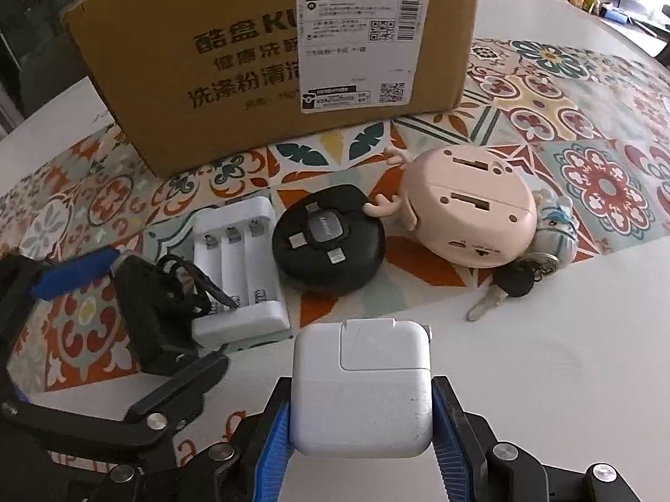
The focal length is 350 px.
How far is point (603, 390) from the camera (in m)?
0.14
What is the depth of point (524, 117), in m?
0.23
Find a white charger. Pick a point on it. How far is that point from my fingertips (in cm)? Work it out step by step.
Where the fingertips would meet: at (365, 392), depth: about 12.9 cm
White charger: at (362, 394), depth: about 10.0 cm
Ahead = object depth - fingertip depth = 10.0 - 12.9 = -2.9 cm
Right of the fingertips: about -0.1 cm
Down from the fingertips: about -0.8 cm
Straight-line distance = sqrt(ahead^2 + right^2 + down^2) = sqrt((-2.9)^2 + (-0.1)^2 + (-0.8)^2) = 3.0 cm
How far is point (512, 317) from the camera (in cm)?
16.1
